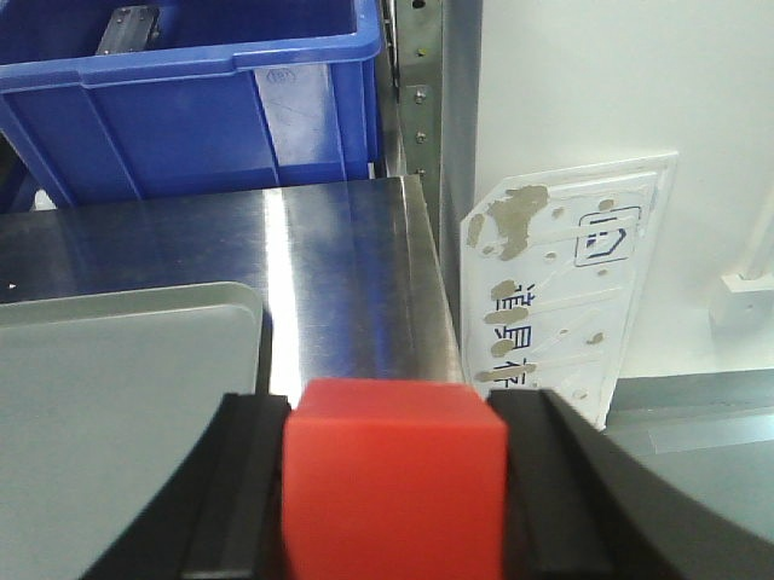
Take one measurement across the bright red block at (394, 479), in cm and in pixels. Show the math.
True size: about 3.2 cm
Edge pixels: (283, 479), (507, 479)
Size in pixels = 507 - 283 = 224 px
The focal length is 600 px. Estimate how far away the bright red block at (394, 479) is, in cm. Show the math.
Distance = focal length * true size / size in pixels = 600 * 3.2 / 224 = 8.6 cm
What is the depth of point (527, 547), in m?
0.07
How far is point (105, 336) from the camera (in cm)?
43.5
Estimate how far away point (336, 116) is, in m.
0.53
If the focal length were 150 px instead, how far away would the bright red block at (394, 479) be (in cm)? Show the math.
Distance = focal length * true size / size in pixels = 150 * 3.2 / 224 = 2.1 cm
